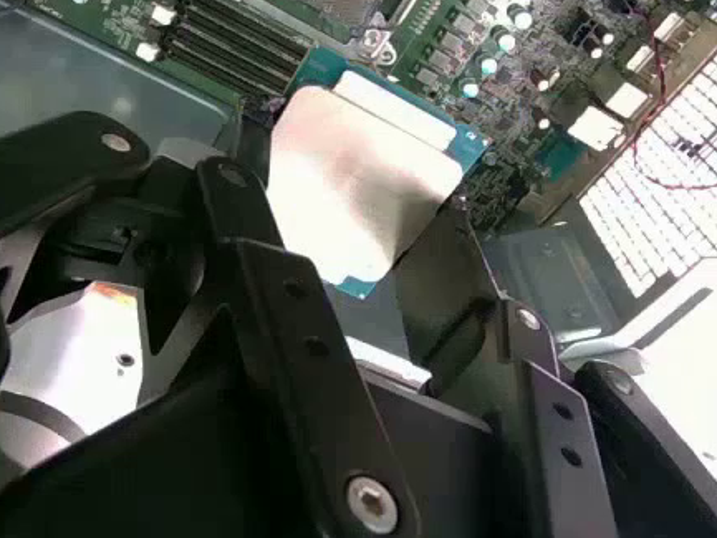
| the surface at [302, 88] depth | 0.133 m |
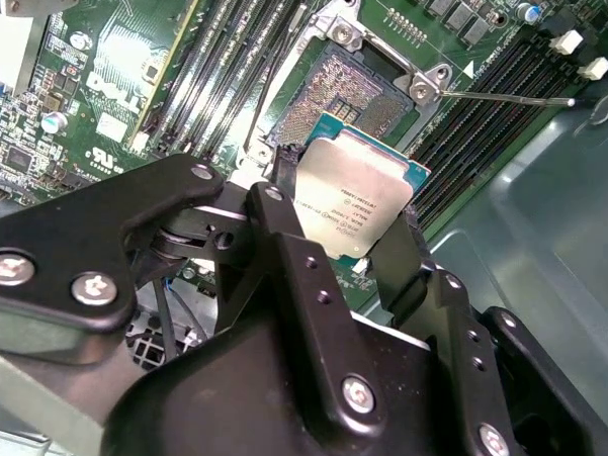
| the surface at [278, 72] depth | 0.189 m |
